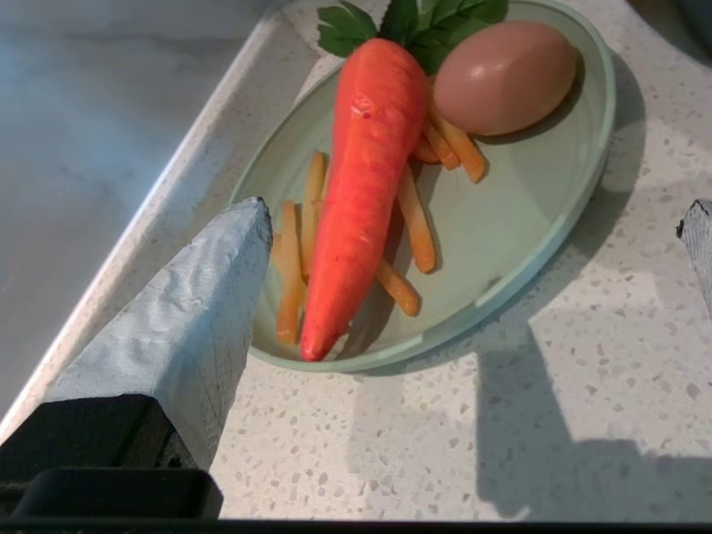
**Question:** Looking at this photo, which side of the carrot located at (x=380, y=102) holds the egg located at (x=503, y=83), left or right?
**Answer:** right

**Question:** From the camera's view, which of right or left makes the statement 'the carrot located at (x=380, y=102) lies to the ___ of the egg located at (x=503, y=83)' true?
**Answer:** left

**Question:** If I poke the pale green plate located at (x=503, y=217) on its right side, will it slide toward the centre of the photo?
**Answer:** yes

